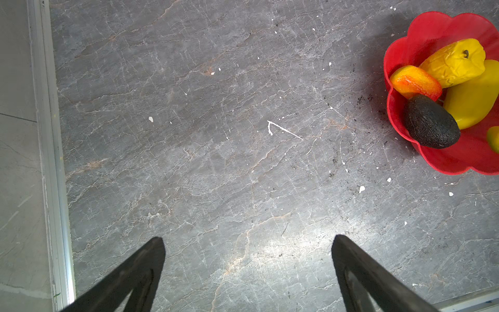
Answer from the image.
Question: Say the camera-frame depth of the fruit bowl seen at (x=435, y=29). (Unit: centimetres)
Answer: roughly 30.6 cm

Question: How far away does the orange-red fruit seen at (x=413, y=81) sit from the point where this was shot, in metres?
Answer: roughly 0.282 m

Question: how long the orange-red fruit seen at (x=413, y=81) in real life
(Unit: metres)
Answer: roughly 0.076 m

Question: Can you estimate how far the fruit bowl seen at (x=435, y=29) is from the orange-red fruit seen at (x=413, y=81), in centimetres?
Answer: roughly 11.5 cm

